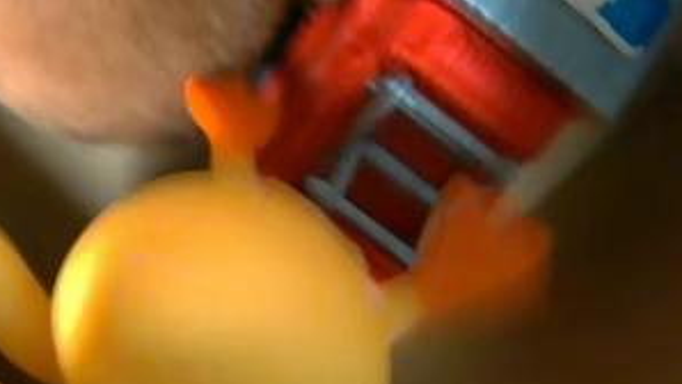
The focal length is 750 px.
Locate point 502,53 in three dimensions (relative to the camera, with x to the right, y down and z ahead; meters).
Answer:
(0.028, -0.024, 0.136)

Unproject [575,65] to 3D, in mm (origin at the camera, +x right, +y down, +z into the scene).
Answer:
(40, -22, 136)

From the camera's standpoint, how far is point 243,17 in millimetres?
128

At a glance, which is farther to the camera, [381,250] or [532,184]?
[532,184]

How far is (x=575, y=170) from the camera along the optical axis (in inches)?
7.76

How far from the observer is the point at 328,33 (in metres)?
0.137

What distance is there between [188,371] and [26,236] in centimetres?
11.0

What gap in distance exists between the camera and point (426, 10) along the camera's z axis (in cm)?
13.4

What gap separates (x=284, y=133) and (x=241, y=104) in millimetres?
10

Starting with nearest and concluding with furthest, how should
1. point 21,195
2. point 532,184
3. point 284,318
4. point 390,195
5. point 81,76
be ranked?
point 284,318 < point 81,76 < point 390,195 < point 21,195 < point 532,184

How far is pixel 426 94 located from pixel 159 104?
0.047 m

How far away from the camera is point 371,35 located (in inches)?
5.32

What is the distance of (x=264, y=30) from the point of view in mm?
132

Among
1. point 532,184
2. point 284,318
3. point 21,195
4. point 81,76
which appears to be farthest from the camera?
point 532,184

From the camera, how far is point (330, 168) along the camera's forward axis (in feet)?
0.447

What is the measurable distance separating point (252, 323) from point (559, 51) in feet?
0.253

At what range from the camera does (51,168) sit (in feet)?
0.586

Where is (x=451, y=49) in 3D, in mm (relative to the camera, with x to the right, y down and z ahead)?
(19, -25, 135)

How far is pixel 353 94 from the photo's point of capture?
0.445 ft

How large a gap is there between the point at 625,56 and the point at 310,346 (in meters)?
0.083

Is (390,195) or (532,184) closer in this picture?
(390,195)

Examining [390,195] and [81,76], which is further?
[390,195]
